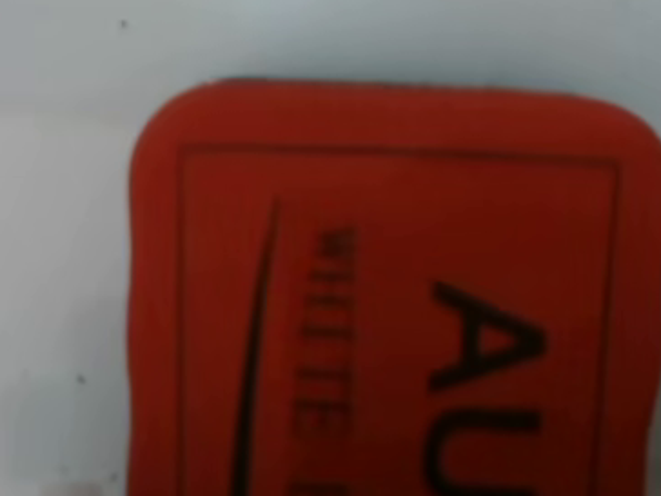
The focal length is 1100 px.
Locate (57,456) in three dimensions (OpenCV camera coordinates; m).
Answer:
(-0.039, 0.030, 0.159)

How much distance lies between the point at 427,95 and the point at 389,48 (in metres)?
0.032

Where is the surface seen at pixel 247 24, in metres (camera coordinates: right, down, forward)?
(-0.011, -0.030, 0.152)

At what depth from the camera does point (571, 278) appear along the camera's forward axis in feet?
0.395

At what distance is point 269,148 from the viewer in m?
0.120

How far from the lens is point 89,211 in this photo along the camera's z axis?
155 mm

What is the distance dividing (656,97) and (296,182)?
59 mm

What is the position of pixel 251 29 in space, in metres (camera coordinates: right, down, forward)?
(-0.011, -0.029, 0.152)

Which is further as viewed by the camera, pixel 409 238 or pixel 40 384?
pixel 40 384

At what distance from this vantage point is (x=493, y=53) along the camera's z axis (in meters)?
0.151

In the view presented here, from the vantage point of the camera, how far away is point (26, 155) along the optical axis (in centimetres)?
15.5

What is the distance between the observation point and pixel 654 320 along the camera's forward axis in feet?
0.400

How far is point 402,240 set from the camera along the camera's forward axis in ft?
0.394

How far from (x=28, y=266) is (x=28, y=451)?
0.027m

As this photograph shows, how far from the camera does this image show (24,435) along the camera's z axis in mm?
160

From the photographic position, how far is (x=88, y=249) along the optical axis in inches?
6.13

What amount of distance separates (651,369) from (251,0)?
0.072 m

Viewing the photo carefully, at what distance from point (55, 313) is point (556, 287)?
0.241ft
